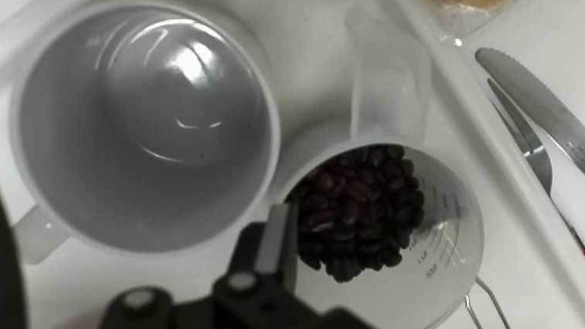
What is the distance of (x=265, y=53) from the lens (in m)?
0.265

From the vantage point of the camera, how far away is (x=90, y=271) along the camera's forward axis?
0.296m

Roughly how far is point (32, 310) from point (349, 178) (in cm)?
17.7

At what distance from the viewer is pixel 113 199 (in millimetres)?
217

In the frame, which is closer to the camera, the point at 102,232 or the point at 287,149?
the point at 102,232

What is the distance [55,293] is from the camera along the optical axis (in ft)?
0.978

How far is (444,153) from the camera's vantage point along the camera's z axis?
0.287 metres

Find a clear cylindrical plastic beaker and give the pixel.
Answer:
(388,303)

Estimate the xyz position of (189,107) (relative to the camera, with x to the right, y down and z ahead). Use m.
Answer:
(-0.048, -0.027, 0.272)

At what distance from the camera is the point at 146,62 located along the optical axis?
26.5 centimetres

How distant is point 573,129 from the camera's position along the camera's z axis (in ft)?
0.933

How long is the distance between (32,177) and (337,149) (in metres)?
0.096

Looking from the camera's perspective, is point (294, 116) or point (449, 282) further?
point (294, 116)

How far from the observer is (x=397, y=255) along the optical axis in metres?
0.252

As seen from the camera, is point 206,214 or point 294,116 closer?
point 206,214

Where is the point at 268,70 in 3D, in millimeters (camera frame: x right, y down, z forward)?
(-11, -43, 263)

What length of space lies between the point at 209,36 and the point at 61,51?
0.282 feet

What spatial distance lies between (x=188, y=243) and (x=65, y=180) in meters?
0.047
